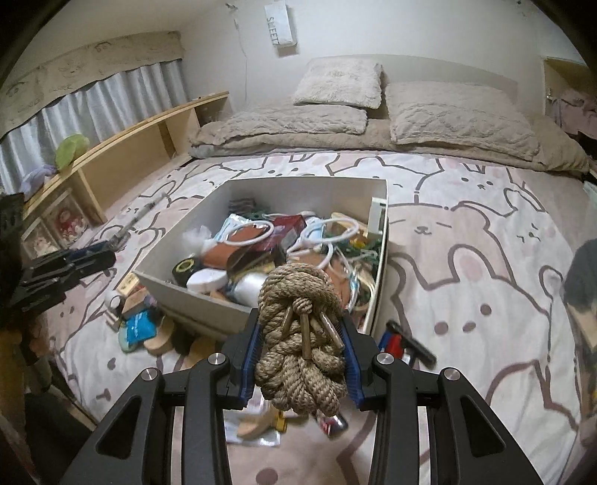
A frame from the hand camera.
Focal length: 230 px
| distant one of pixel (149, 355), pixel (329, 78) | pixel (329, 78) |
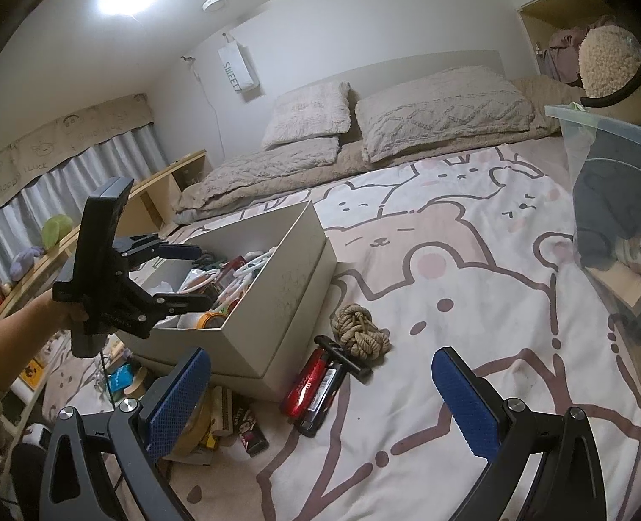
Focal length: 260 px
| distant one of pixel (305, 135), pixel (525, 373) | pixel (305, 135) |
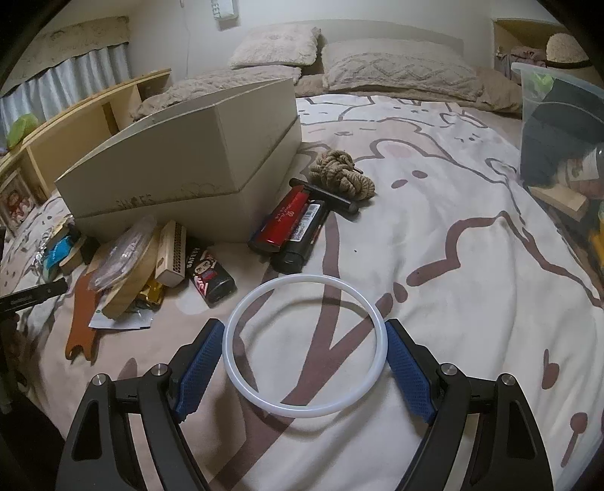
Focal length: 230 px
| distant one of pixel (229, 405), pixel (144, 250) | pixel (144, 250) |
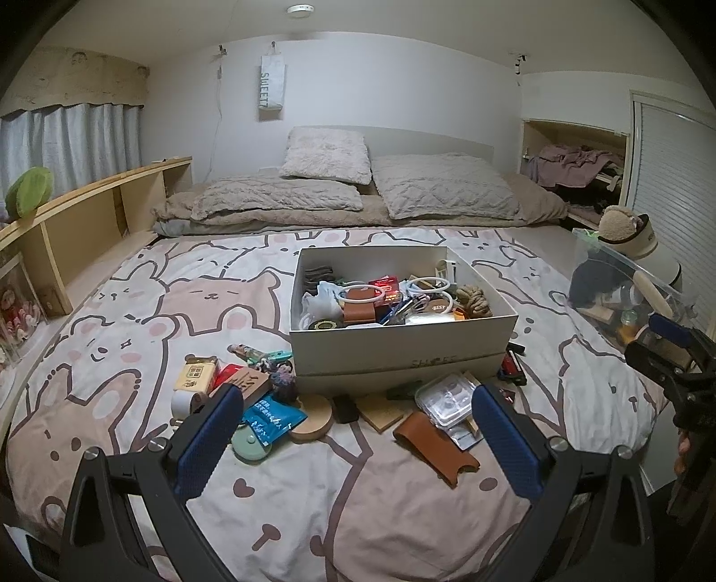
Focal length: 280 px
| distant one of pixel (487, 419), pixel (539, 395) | pixel (539, 395) |
